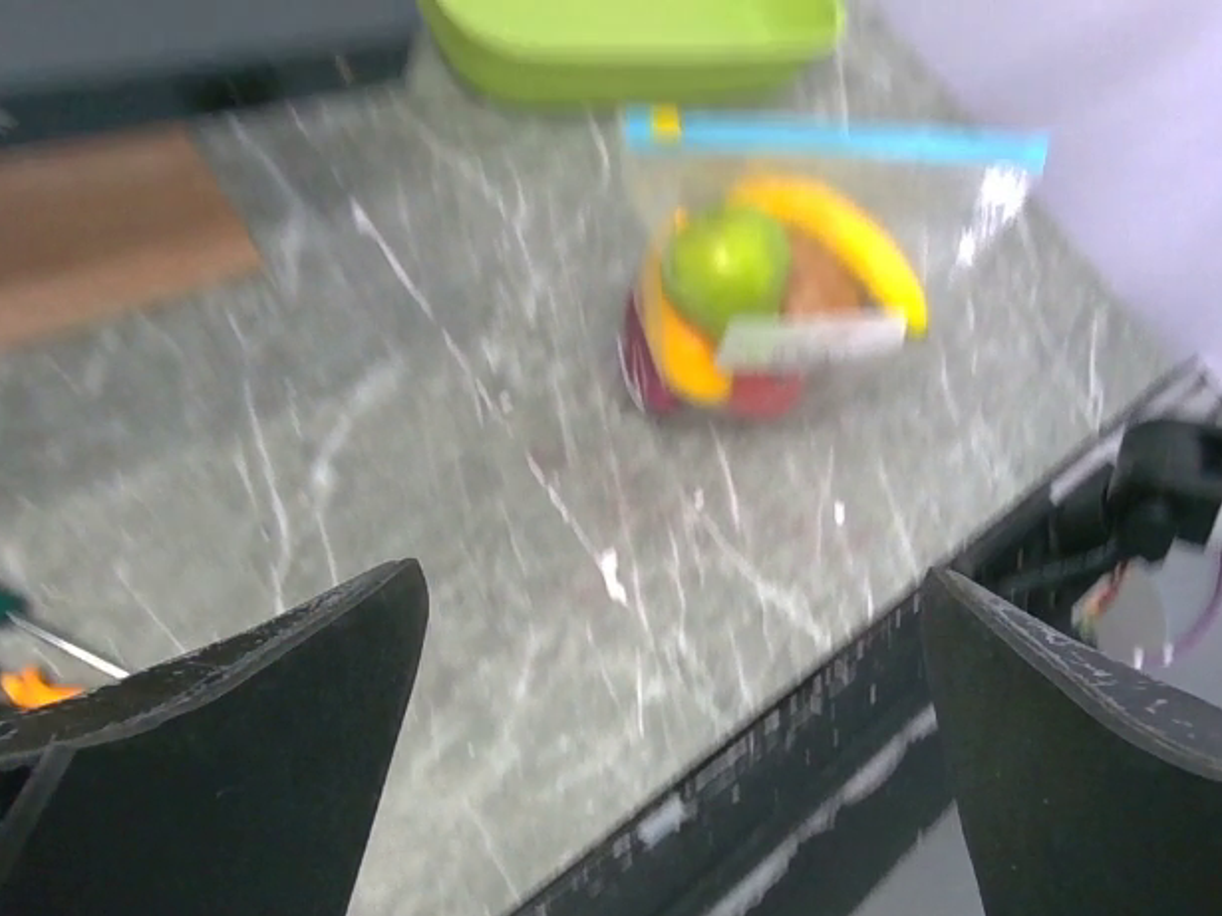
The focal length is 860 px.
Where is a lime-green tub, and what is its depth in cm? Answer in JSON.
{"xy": [543, 50], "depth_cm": 58.5}
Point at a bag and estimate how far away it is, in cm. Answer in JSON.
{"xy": [811, 217], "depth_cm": 52.3}
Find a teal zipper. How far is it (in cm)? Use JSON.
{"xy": [658, 130], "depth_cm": 40.0}
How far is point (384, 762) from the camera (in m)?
0.13
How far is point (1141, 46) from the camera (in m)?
0.73
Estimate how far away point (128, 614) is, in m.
0.44
